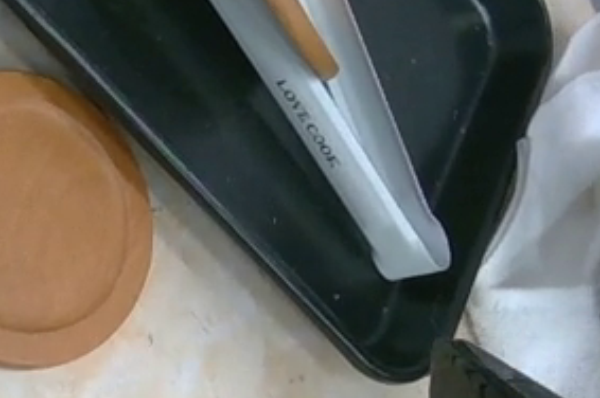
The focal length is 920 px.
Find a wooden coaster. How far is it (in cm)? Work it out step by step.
Position in the image: (11, 212)
Opposite edges: (12, 73), (12, 365)
Span in pixels = 365 − 73 = 292 px
True span ≈ 8.7 cm
Depth = focal length × true span / span in pixels = 920 × 8.7 / 292 = 27.4 cm
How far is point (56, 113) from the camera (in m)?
0.28
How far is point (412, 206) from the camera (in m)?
0.36
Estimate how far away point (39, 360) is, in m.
0.27
